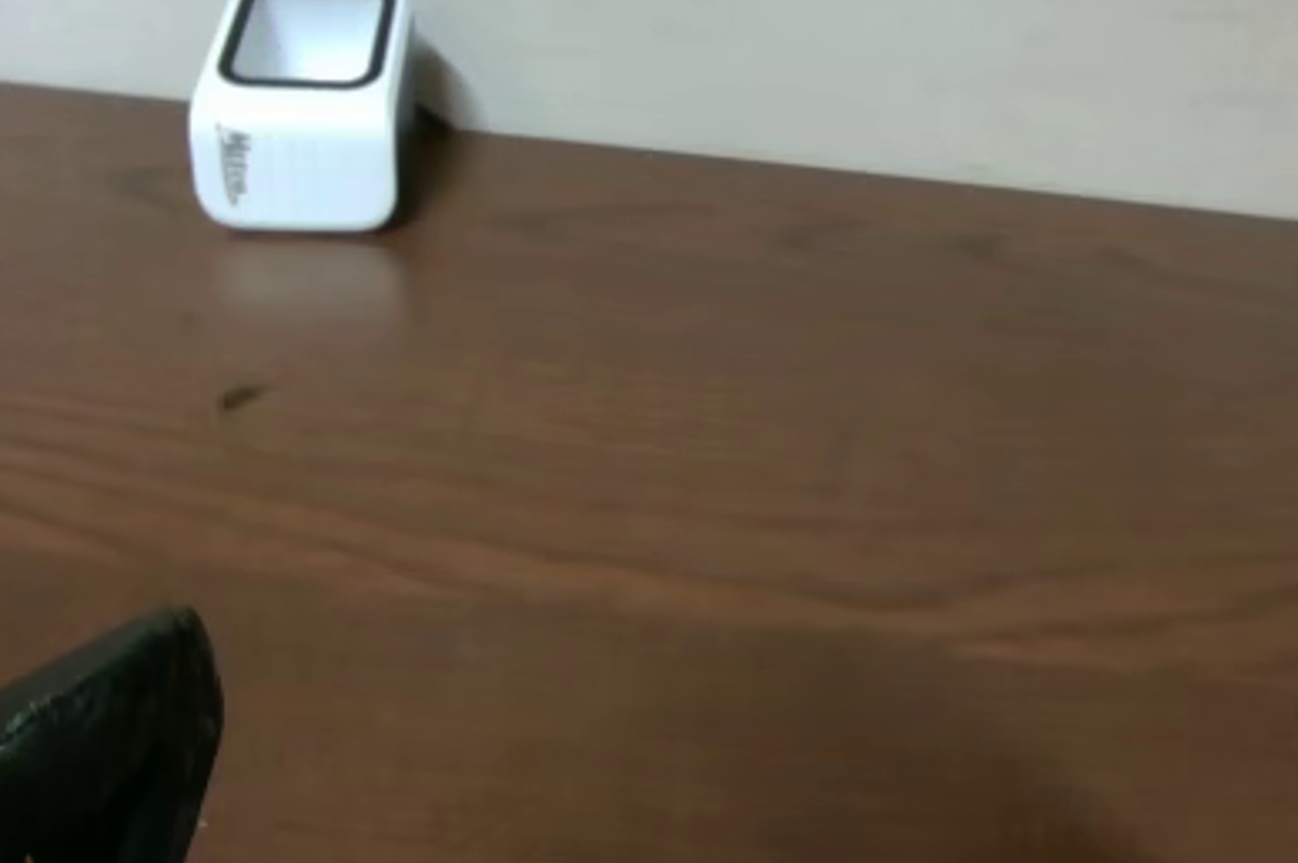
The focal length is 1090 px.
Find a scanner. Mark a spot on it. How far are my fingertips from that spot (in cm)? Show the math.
Where the fingertips would meet: pixel (747, 708), depth ≈ 9.5 cm
Scanner: pixel (299, 108), depth ≈ 47.1 cm
Ahead = object depth − fingertip depth = 47.1 − 9.5 = 37.6 cm
Right of the fingertips ≈ -19.6 cm
Down from the fingertips ≈ -12.2 cm
Straight-line distance = √(ahead² + right² + down²) = √(37.6² + (-19.6)² + (-12.2)²) = 44.1 cm
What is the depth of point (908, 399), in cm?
43.0
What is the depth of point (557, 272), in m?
0.491
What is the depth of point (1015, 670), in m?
0.317
